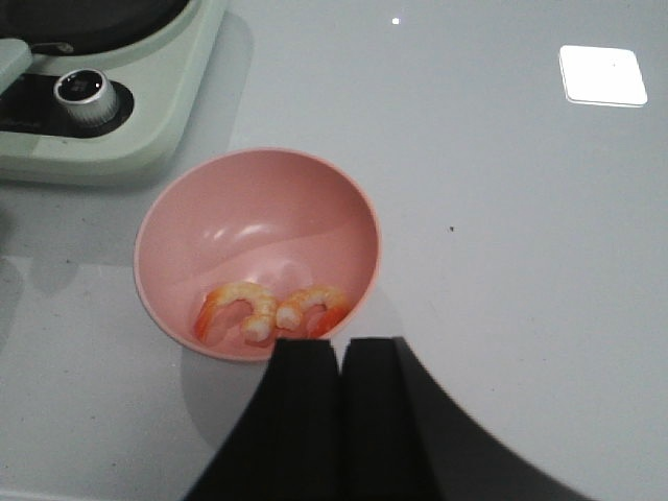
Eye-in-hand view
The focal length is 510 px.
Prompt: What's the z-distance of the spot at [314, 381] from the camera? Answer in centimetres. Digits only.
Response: 9.3

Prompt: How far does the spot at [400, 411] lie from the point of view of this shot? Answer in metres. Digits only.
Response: 0.088

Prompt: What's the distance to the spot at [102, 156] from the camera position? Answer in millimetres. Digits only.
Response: 311

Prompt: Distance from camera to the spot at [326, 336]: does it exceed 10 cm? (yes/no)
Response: Yes.

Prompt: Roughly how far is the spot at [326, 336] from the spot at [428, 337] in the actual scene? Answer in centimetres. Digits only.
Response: 8.0

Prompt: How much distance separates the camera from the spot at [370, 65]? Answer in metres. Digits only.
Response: 0.441

